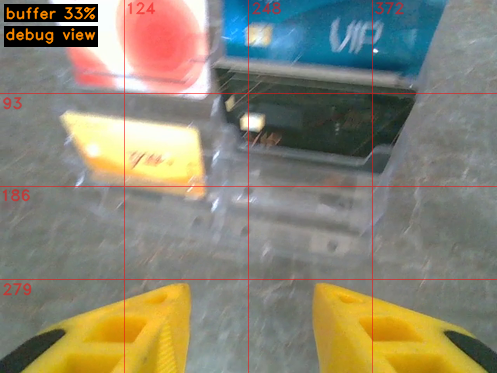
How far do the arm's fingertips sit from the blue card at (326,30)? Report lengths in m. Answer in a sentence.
That's about 0.115 metres.
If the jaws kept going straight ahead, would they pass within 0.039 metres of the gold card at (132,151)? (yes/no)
no
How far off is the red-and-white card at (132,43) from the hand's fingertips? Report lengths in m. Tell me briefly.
Something like 0.144 metres.
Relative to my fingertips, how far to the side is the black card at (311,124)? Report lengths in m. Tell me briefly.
From here, 0.030 metres right.
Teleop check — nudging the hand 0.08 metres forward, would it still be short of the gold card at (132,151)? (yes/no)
yes
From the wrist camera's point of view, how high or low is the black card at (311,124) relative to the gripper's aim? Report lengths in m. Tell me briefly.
Looks like 0.032 metres up.
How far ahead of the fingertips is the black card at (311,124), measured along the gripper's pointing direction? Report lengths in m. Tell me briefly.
Looks like 0.084 metres.
